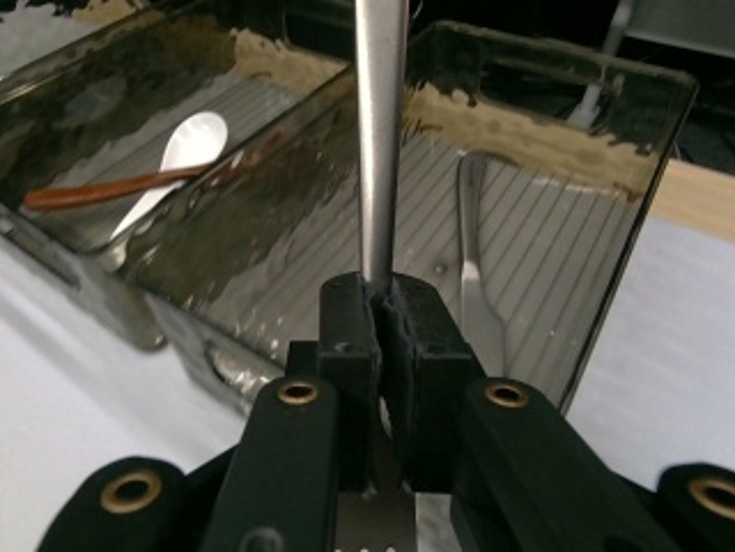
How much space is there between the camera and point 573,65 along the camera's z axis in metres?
0.300

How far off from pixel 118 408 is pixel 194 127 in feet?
0.673

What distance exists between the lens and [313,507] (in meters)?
0.050

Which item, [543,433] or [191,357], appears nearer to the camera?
[543,433]

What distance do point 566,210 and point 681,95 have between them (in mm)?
81

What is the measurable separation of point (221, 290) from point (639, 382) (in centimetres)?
20.7

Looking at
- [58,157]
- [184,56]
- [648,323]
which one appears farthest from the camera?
[184,56]

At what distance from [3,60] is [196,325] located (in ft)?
1.309

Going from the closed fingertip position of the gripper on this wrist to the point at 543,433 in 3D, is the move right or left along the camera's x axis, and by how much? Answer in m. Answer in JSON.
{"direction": "right", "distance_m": 0.023}

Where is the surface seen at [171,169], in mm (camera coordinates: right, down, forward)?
(-134, -73, 328)

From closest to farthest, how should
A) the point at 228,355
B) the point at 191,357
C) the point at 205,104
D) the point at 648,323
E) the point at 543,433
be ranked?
the point at 543,433 < the point at 228,355 < the point at 191,357 < the point at 648,323 < the point at 205,104

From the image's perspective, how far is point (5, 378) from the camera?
0.234 metres

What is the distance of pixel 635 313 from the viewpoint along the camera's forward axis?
0.868 ft

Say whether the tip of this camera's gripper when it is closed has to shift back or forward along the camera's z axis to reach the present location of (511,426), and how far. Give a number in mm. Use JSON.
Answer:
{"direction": "back", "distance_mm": 48}

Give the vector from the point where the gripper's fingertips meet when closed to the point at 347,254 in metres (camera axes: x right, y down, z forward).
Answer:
(-0.011, -0.019, 0.176)

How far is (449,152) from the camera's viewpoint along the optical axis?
0.355 m

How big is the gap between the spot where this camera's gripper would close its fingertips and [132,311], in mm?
153

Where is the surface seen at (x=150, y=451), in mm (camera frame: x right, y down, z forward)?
(-96, 78, 212)

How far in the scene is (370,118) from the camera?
8.1 centimetres

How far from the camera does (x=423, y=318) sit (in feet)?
0.280

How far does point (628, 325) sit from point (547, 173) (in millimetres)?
123

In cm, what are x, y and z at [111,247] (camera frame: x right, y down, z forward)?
(-10.3, -1.2, 19.3)

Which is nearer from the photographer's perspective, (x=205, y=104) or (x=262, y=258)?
(x=262, y=258)

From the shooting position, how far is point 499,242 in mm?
298

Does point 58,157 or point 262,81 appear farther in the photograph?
point 262,81

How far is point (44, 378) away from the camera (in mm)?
235

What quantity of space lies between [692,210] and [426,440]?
338 millimetres
